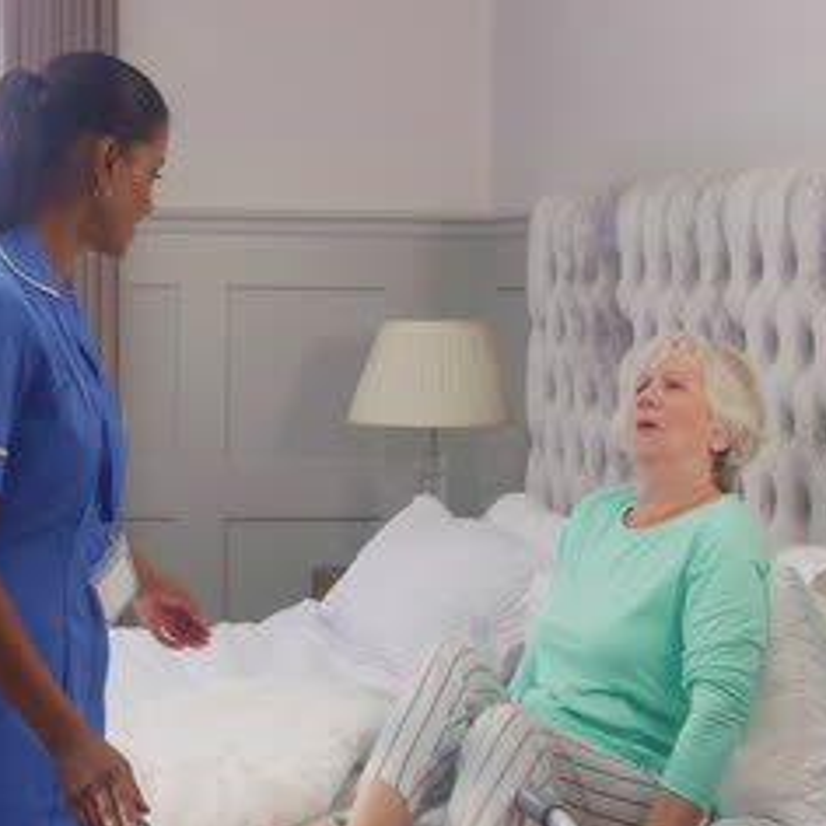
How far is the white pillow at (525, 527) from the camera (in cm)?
446.5
